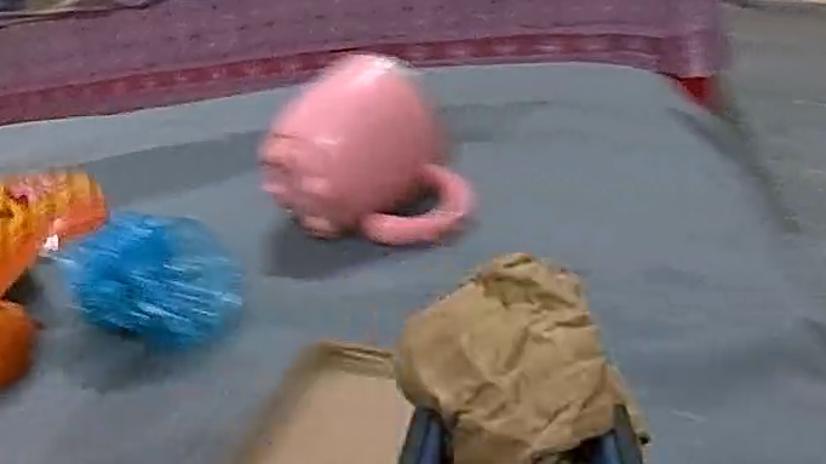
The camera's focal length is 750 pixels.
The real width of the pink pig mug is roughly 0.09 m.
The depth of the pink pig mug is 0.34 m.
